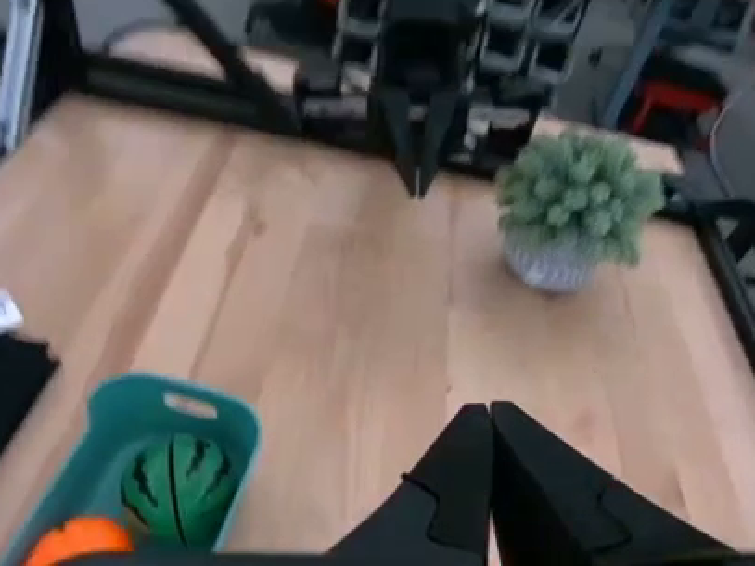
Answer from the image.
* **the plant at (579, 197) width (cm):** 8.9
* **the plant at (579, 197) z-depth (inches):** 19.0
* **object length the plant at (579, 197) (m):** 0.136
